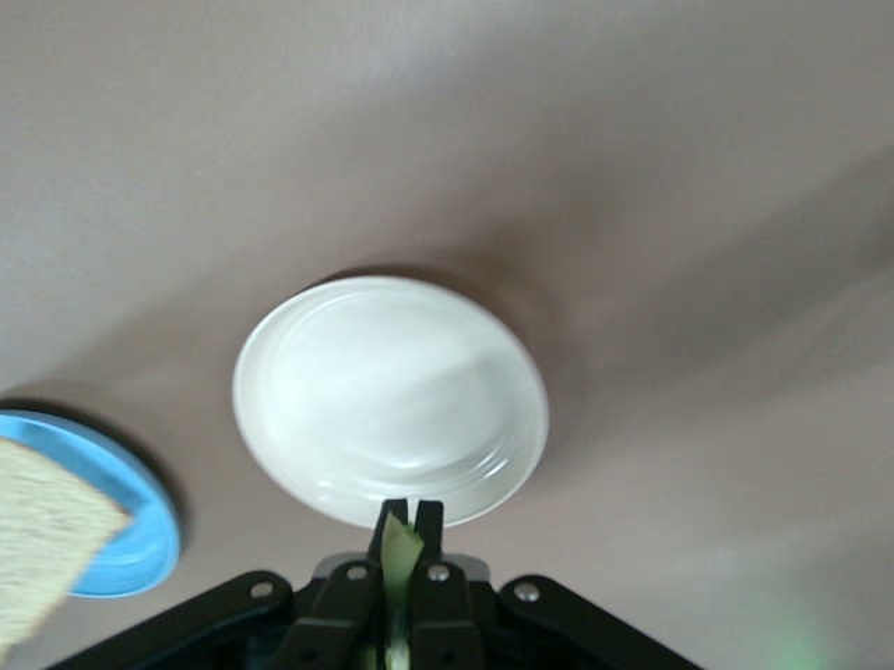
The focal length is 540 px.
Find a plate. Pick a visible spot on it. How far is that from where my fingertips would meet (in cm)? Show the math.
Where the fingertips would meet: at (414, 533), depth ≈ 16.4 cm
Plate: at (383, 387), depth ≈ 36.0 cm
Ahead = object depth - fingertip depth = 36.0 - 16.4 = 19.6 cm
Right of the fingertips ≈ -3.4 cm
Down from the fingertips ≈ -2.6 cm
Straight-line distance = √(ahead² + right² + down²) = √(19.6² + (-3.4)² + (-2.6)²) = 20.1 cm
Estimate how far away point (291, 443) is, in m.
0.382
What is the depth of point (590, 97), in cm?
26.8
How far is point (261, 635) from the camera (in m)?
0.103
